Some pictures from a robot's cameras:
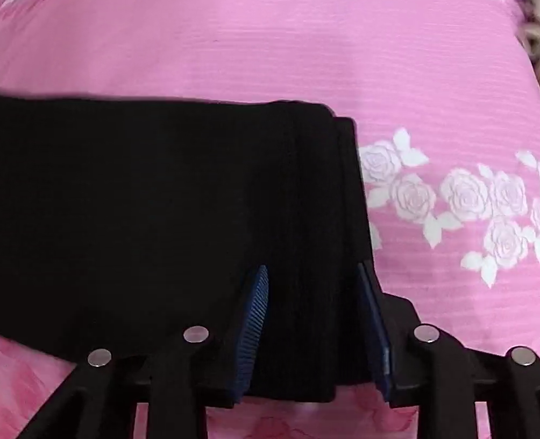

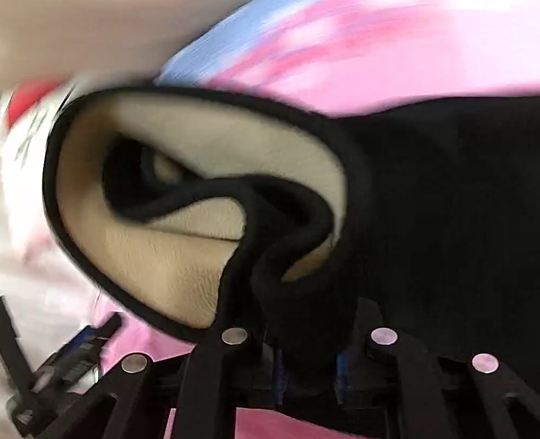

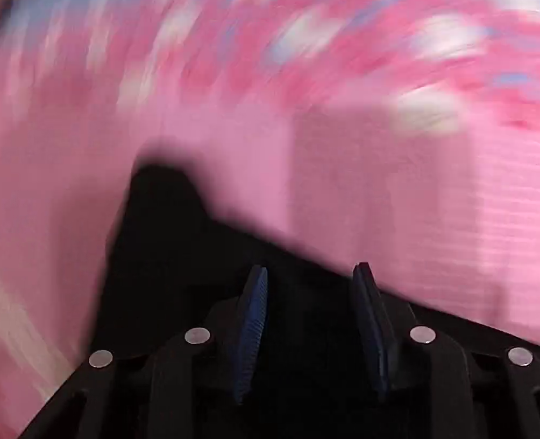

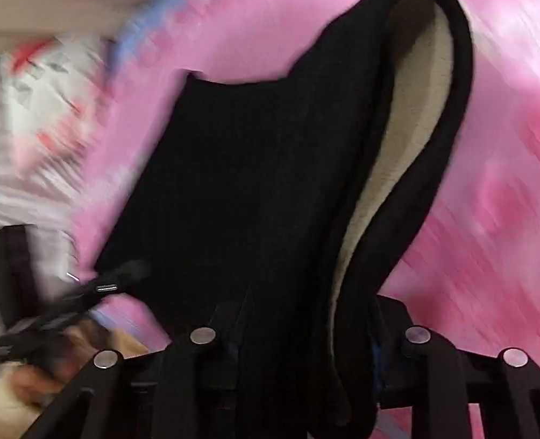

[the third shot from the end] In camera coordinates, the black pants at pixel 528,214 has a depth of 4.8 inches.
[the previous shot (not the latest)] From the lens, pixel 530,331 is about 4.6 inches away.
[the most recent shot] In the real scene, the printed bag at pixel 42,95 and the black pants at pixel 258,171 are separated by 30.3 inches, point to point.
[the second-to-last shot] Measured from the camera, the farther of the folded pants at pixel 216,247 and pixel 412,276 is the folded pants at pixel 216,247.
